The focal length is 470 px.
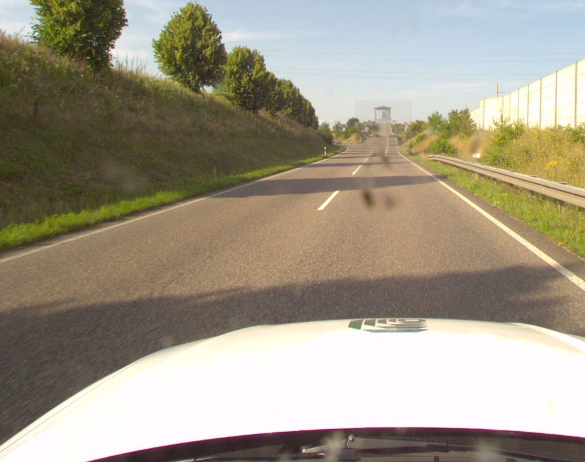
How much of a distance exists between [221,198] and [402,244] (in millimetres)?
7824

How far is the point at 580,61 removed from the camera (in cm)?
2974

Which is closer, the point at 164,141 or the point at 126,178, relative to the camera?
the point at 126,178

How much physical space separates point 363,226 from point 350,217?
104 centimetres

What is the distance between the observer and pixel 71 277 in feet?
20.4

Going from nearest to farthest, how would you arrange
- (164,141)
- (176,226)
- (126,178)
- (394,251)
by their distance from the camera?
(394,251) < (176,226) < (126,178) < (164,141)

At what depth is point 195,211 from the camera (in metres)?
11.4

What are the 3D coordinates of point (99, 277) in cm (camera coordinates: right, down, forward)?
(-212, 46, 613)

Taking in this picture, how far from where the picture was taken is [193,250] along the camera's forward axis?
730 centimetres

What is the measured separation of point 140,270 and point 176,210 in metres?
5.51

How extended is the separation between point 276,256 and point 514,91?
54886 mm

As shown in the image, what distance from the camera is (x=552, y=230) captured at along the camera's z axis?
6.93m

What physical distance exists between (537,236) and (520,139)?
1831 centimetres

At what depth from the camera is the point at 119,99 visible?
78.7 feet

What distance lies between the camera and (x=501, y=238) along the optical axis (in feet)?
22.9

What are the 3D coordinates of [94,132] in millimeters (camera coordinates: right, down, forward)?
(-7328, -3830, 19305)

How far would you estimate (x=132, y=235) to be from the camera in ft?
28.5

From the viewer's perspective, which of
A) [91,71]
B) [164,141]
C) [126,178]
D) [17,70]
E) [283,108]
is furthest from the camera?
[283,108]

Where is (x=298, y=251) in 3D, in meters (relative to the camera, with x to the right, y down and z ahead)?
(0.13, 0.26, 6.81)

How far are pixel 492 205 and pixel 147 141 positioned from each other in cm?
1602

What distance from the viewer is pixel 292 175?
22.6 metres

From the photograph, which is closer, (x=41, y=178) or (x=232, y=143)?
(x=41, y=178)
